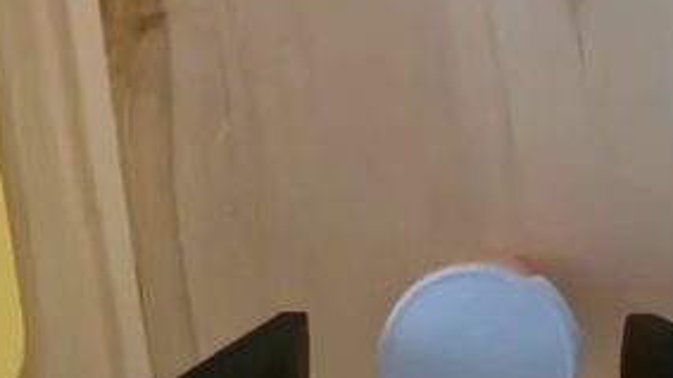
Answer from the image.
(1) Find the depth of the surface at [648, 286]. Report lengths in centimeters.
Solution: 15.1
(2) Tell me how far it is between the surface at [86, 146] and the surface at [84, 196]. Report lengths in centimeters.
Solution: 1.1
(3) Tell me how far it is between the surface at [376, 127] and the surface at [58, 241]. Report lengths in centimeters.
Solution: 7.7
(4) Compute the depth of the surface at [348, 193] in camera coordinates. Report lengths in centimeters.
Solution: 16.6
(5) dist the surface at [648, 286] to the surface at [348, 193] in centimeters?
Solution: 6.5
